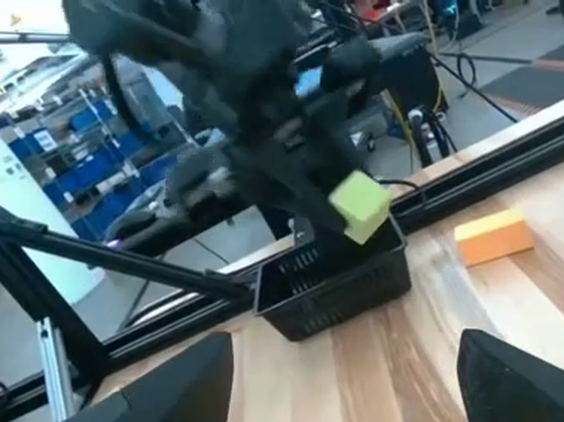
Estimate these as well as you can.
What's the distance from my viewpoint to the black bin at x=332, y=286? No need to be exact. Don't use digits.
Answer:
Forty-two centimetres
